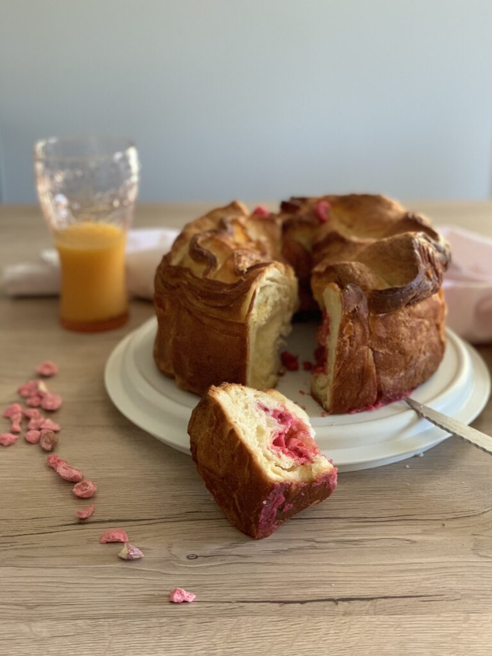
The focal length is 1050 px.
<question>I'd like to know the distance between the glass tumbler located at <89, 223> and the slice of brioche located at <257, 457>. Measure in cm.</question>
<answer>34.0 cm</answer>
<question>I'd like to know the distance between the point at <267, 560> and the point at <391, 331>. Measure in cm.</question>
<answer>18.8 cm</answer>
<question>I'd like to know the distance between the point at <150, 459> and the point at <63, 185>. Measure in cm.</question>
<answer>28.4 cm</answer>
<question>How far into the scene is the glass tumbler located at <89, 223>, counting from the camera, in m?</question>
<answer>0.895 m</answer>
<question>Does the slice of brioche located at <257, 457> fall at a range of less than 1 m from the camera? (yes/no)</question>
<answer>yes</answer>
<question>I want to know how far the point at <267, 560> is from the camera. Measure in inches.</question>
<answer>24.7 in</answer>
